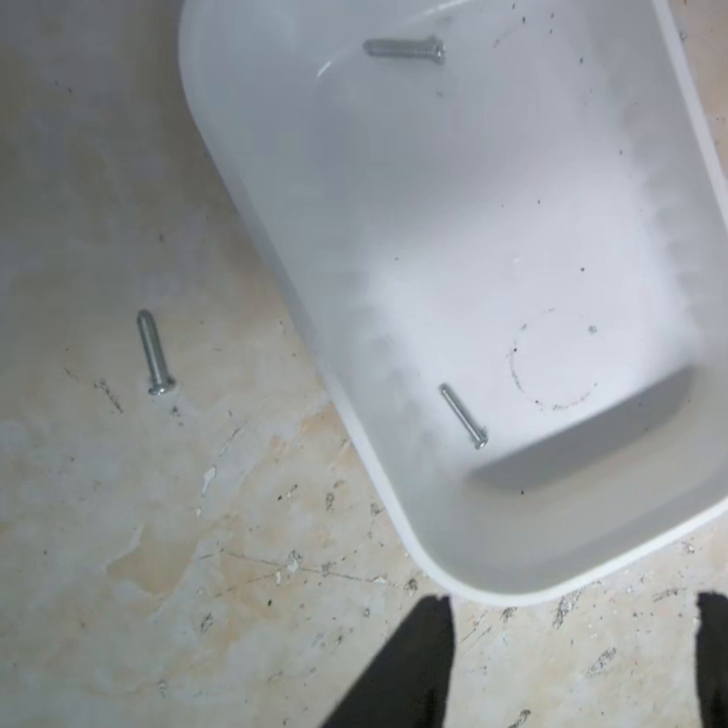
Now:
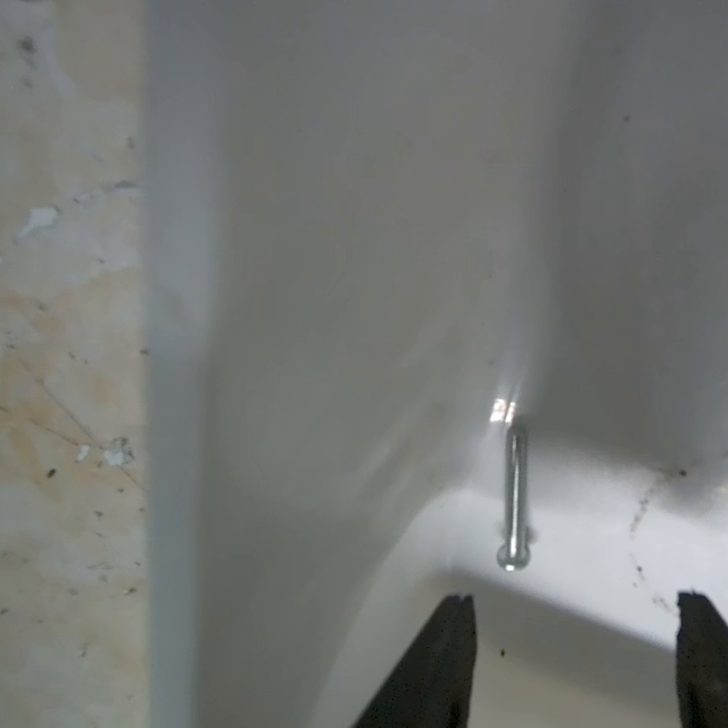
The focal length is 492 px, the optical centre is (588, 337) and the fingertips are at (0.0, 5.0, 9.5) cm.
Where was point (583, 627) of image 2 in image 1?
[538, 447]
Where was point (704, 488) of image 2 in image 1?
[527, 347]
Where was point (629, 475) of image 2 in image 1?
[497, 367]
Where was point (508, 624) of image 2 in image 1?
[508, 476]
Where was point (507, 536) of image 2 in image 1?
[473, 438]
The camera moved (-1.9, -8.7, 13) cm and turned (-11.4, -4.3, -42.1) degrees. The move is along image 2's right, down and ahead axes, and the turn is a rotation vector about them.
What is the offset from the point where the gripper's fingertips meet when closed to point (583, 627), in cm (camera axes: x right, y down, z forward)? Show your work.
Same point in image 1: (538, 447)
Lens distortion: small
Without the rotation = (538, 447) rotated by (11.4, 4.3, 42.1) degrees = (547, 308)
Parallax in y = 308 − 627 = -319 px
Pixels from centre = 308 − 337 = -29 px
Depth = (focal length × move down − pixels from centre × move ahead) / parallax = (492 × (-8.7) − (-29) × 13) / (-319) = (-4280.4 − (-377)) / (-319) = -3903.4 / (-319) = 12.2 cm
Right of the camera ≈ -0.1 cm
Down from the camera ≈ 6.7 cm
From the fingertips = (right, down, depth) − fingertips = (-0.1, 6.7, 12.2) − (0.0, 5.0, 9.5) = (-0.1, 1.7, 2.7) cm
Between the fingers? no
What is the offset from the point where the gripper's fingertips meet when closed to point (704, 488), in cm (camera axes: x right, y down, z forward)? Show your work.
Same point in image 1: (527, 347)
Lens distortion: small
Without the rotation = (527, 347) rotated by (11.4, 4.3, 42.1) degrees = (604, 226)
Parallax in y = 226 − 488 = -262 px
Pixels from centre = 226 − 337 = -111 px
Depth = (focal length × move down − pixels from centre × move ahead) / parallax = (492 × (-8.7) − (-111) × 13) / (-262) = (-4280.4 − (-1443)) / (-262) = -2837.4 / (-262) = 10.8 cm
Right of the camera ≈ 2.6 cm
Down from the camera ≈ 3.1 cm
From the fingertips = (right, down, depth) − fingertips = (2.6, 3.1, 10.8) − (0.0, 5.0, 9.5) = (2.6, -1.9, 1.3) cm
Between the fingers? no
